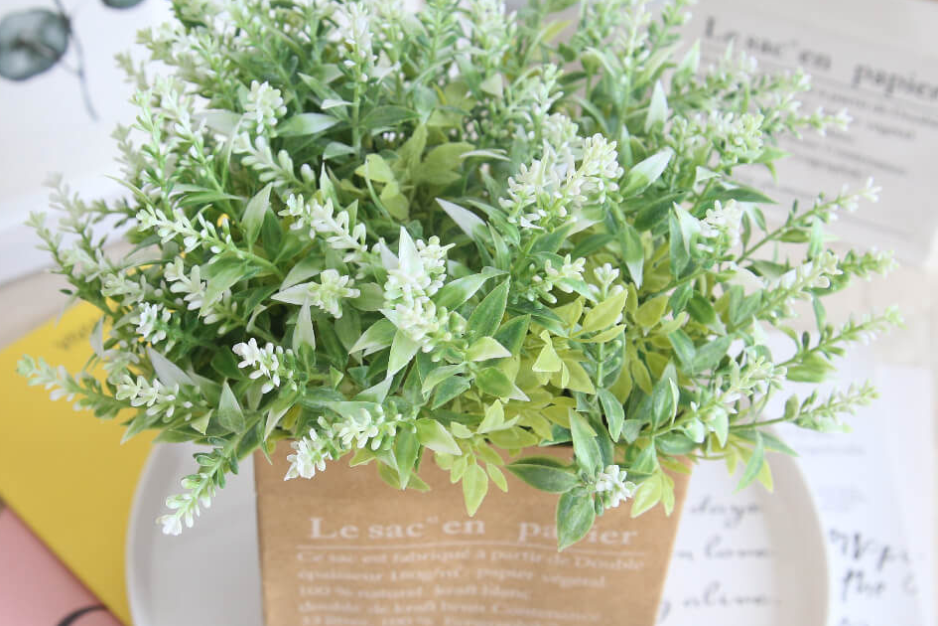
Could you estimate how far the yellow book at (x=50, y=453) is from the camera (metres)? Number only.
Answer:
0.547
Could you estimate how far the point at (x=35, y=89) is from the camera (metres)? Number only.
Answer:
0.591
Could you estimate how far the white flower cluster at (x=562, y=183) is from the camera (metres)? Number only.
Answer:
0.356
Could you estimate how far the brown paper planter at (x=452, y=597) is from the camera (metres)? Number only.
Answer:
0.426
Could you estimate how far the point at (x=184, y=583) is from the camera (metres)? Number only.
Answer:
0.492
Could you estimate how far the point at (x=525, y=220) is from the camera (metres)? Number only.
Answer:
0.343
